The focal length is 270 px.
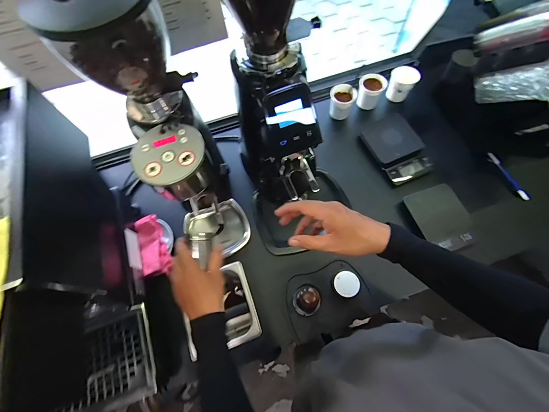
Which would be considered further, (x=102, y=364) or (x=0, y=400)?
(x=102, y=364)

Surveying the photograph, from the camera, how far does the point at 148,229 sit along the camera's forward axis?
2.186 ft

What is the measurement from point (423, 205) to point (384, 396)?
49.5 centimetres

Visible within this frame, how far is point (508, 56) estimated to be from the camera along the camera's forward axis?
2.362 feet

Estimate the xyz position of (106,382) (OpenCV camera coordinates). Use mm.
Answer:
(-313, 328, 495)

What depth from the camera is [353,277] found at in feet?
1.94

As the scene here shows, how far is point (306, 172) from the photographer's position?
61.4 cm

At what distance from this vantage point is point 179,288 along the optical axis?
475mm

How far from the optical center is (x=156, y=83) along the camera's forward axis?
1.404 ft

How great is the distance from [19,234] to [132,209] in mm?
420

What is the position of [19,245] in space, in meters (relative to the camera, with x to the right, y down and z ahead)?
(-0.288, 0.045, 0.300)

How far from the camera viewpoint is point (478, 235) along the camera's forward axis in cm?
64.7

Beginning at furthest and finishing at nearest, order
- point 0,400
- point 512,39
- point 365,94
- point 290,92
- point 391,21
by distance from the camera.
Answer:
point 391,21 → point 365,94 → point 512,39 → point 290,92 → point 0,400

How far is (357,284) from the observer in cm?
58.7

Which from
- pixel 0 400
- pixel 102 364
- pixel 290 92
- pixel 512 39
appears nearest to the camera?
pixel 0 400

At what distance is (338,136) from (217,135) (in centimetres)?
35.9

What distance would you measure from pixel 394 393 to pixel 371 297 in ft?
1.19

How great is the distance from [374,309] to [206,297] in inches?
15.30

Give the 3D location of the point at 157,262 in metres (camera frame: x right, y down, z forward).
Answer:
(-0.280, 0.134, 0.633)

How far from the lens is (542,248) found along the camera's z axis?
1.44m

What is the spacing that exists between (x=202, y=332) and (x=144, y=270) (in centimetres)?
29.4

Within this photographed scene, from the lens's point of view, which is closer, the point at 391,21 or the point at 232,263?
the point at 232,263

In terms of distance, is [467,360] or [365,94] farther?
[365,94]
